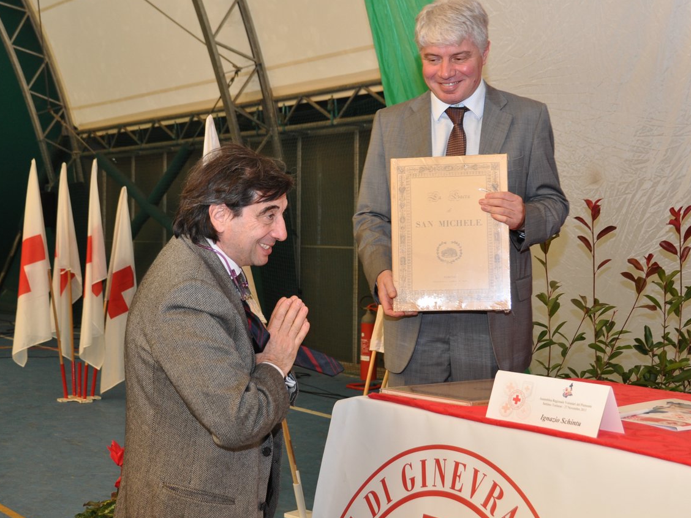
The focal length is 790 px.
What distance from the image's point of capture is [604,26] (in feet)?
13.8

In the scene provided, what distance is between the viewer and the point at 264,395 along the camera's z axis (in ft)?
5.03

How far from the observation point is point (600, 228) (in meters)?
4.36

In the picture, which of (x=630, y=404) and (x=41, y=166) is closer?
(x=630, y=404)

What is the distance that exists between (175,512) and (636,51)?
350cm

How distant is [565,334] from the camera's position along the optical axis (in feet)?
15.4

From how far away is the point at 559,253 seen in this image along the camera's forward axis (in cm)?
451

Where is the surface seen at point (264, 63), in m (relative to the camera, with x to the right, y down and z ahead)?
(-0.86, -2.08, 8.38)

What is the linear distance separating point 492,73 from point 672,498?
3.84 m

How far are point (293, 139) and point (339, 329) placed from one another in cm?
214

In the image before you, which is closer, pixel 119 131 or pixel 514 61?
pixel 514 61

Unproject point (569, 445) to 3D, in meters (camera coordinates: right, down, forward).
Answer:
(0.37, 0.31, 1.33)

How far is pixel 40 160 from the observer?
12764 mm

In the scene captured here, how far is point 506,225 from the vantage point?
72.4 inches

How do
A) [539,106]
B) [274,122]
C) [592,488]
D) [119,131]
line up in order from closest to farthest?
1. [592,488]
2. [539,106]
3. [274,122]
4. [119,131]

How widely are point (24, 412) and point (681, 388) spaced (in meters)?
4.52

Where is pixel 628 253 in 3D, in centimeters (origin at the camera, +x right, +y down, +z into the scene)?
(149, -3, 423)

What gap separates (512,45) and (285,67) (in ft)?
13.0

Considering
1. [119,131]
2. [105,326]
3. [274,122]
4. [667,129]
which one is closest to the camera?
[667,129]

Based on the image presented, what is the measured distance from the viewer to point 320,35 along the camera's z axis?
297 inches

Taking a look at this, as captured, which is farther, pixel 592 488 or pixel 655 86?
pixel 655 86

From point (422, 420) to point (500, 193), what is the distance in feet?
1.83

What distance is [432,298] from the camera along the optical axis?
6.14 feet
